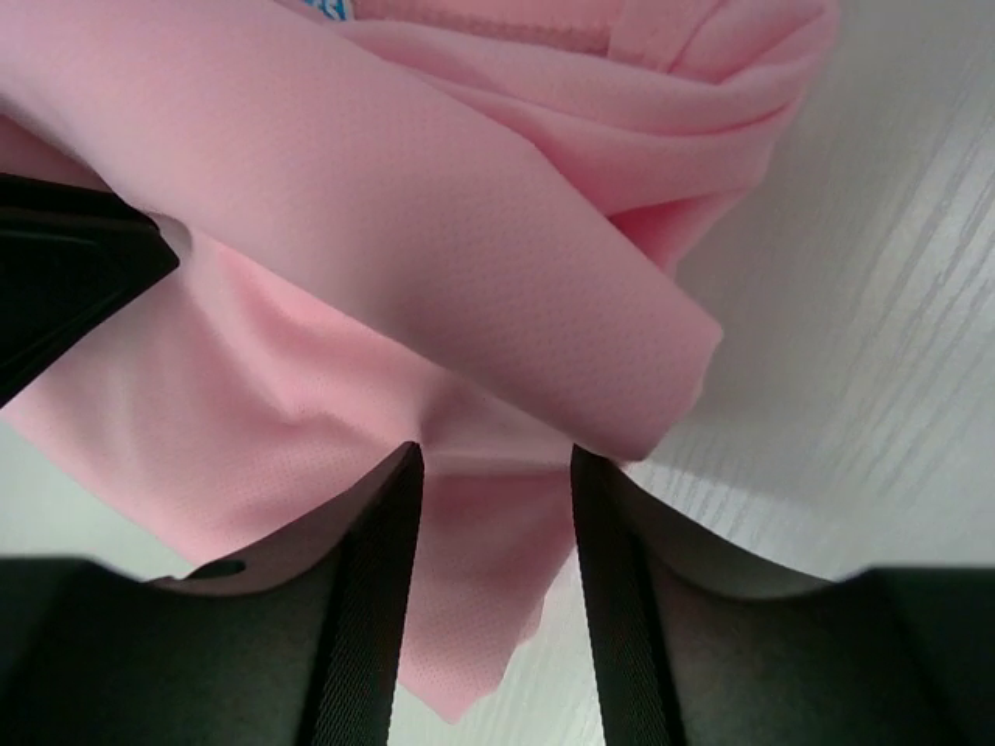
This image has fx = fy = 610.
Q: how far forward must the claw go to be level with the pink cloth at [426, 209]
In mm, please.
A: 6 millimetres
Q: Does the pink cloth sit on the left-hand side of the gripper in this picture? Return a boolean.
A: true
